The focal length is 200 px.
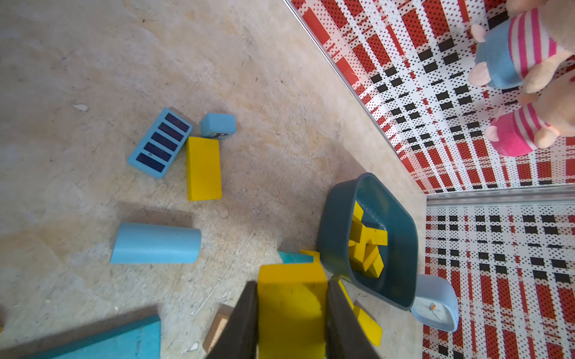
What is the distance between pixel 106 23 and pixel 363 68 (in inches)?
17.73

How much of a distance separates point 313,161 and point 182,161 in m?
0.200

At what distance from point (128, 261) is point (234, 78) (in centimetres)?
21.5

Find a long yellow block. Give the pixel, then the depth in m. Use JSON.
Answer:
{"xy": [292, 310], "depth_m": 0.082}

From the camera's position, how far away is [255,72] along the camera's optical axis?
28.5 cm

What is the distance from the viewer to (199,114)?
0.225m

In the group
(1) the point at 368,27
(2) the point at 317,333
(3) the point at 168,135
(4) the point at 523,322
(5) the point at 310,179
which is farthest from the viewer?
(4) the point at 523,322

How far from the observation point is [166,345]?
180mm

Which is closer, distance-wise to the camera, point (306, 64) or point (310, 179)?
point (310, 179)

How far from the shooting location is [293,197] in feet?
0.990

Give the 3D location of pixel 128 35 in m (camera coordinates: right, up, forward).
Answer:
(-0.154, 0.126, 0.190)

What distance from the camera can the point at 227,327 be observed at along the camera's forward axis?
67 mm

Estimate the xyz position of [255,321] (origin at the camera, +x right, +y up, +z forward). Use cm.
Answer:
(-1.4, -5.6, 8.3)

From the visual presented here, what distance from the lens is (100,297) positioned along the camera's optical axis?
157mm

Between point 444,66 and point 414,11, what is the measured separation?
0.125 metres

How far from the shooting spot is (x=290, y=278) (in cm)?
8.5

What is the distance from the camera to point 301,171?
0.319 metres

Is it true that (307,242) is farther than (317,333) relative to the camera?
Yes
